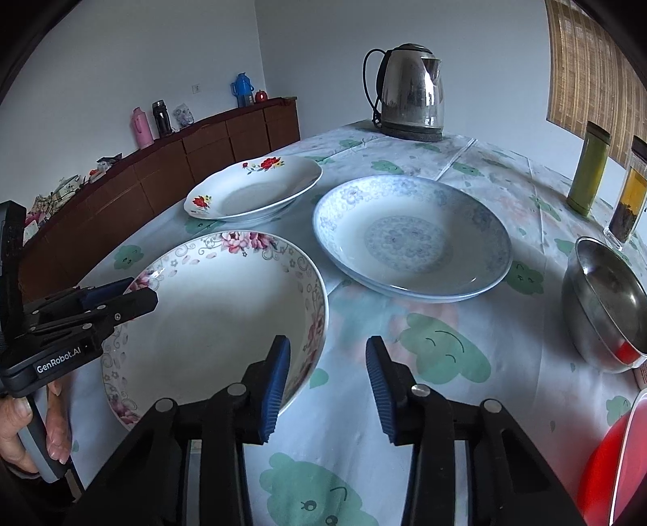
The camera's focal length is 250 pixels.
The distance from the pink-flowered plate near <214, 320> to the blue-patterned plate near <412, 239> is 7.2 in.
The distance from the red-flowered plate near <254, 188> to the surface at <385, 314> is 10.1 in.
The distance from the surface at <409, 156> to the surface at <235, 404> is 17.9 in.
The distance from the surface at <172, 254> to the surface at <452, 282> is 9.4 in.
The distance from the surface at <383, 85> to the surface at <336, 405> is 25.9 in.
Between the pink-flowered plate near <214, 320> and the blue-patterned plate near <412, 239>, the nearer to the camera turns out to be the pink-flowered plate.
